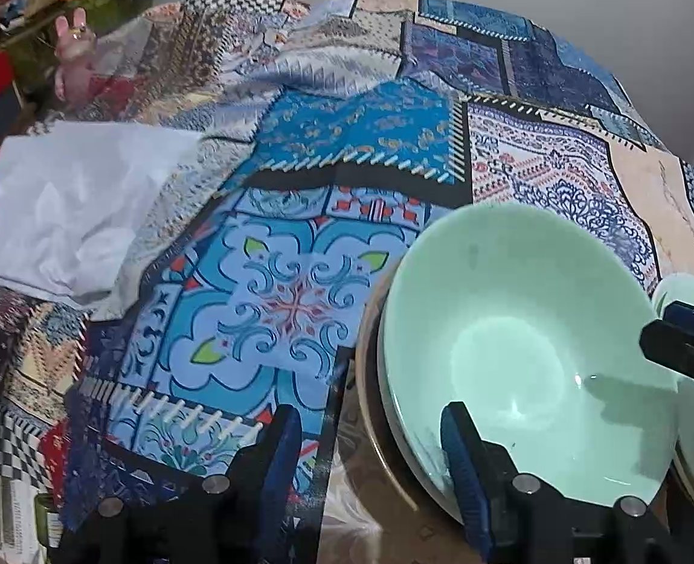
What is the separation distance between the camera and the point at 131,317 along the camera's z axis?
20.8cm

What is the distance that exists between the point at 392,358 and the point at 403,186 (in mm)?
165

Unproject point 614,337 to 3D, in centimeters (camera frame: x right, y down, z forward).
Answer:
(13.2, 2.4, 14.7)

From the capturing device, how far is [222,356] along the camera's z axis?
6.94 inches

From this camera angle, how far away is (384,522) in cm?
13.2

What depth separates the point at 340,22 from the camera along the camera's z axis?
57.8cm

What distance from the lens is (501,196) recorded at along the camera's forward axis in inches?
10.27

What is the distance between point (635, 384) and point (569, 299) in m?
0.056

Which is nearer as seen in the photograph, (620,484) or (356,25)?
(620,484)

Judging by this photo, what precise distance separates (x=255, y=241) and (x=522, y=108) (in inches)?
12.90

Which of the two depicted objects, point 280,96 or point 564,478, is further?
point 280,96

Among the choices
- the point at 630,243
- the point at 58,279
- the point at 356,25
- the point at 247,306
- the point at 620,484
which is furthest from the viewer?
the point at 356,25

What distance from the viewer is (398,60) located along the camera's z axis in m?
0.483

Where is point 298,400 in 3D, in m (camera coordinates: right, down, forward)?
(-0.023, 0.055, 0.167)

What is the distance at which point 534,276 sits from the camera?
6.26 inches

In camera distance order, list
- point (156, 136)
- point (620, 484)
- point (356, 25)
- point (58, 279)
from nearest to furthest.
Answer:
point (620, 484), point (58, 279), point (156, 136), point (356, 25)

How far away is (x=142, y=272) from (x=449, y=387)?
0.228 metres

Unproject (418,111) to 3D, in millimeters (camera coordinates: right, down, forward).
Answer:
(63, -159, 314)

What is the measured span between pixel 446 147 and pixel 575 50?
68.6cm

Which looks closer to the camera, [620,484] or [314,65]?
[620,484]

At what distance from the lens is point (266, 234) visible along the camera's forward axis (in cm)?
22.9

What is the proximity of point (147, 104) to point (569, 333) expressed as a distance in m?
0.722

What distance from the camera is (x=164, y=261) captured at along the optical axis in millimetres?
234
